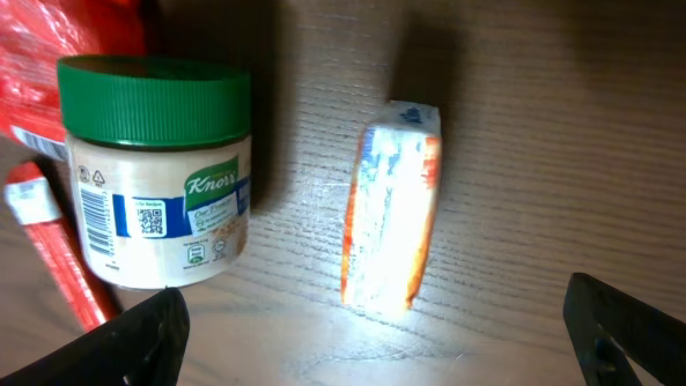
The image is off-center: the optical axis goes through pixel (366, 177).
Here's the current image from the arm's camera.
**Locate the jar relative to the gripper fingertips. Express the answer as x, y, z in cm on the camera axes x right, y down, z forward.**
-7.0, -5.7, 2.8

